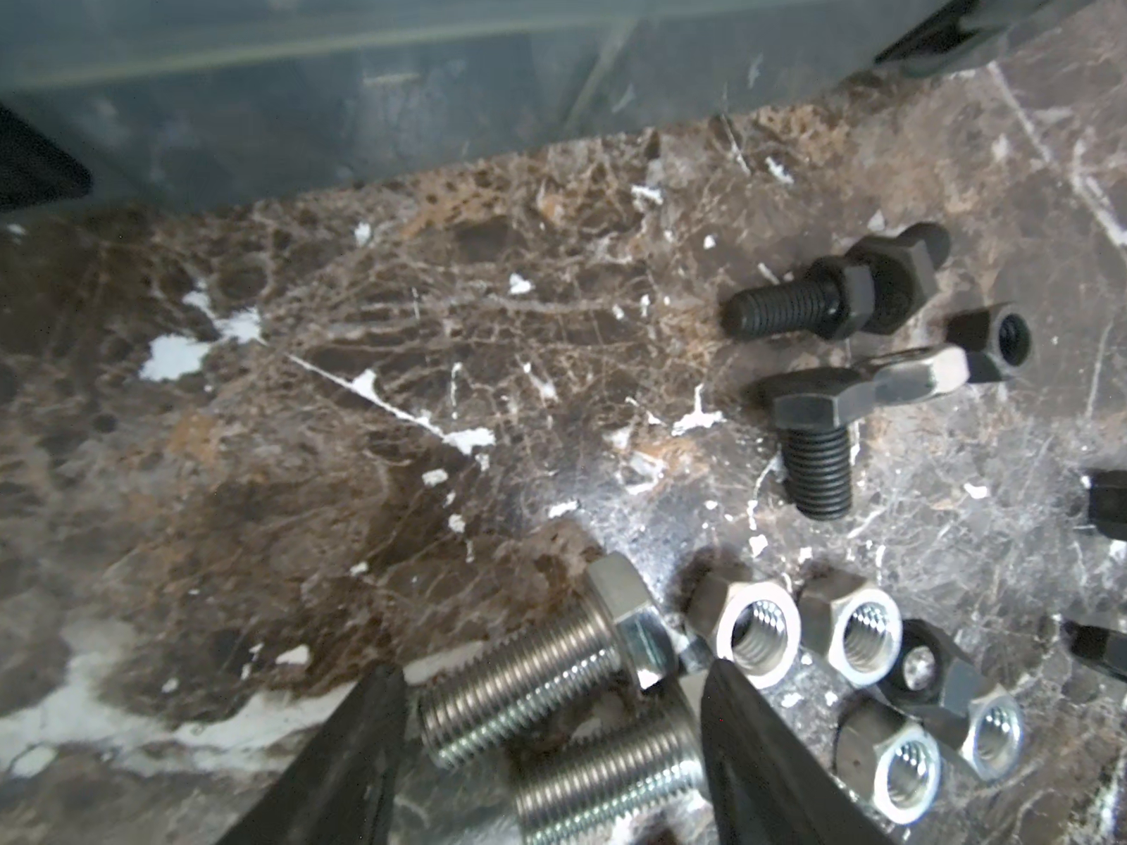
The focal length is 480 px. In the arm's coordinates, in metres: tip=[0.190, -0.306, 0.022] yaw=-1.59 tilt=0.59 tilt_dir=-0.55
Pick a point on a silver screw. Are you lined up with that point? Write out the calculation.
Silver screw: pixel (608, 635)
Going straight down, the gripper lands at: (549, 688)
Gap right in the picture ≈ 0.011 m
Gap up in the picture ≈ 0.010 m
Picture right, in the arm's axes = (cos(yaw), sin(yaw)) = (cos(-1.59), sin(-1.59)) = (-0.019, -1.000)
Picture up, in the arm's axes = (-sin(yaw), cos(yaw)) = (1.000, -0.019)
Move = gap right · picture right + gap up · picture up = 0.011 · (-0.019, -1.000) + 0.010 · (1.000, -0.019) = (0.010, -0.011) m
Target = tip + move = (0.190, -0.306) + (0.010, -0.011) = (0.200, -0.317) m
Length of the move = √(0.010² + (-0.011)²) = 0.015 m
Lined up (within 0.02 m)? 0.015 < 0.02, so yes
